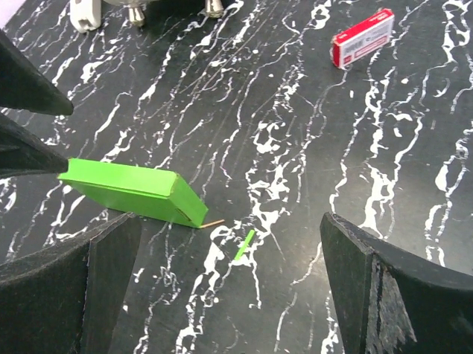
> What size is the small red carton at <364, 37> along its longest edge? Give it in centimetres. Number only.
8
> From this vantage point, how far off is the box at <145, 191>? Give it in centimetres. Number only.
28
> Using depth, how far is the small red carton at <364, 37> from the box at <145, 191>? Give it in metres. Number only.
0.29
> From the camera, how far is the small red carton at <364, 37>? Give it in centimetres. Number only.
36
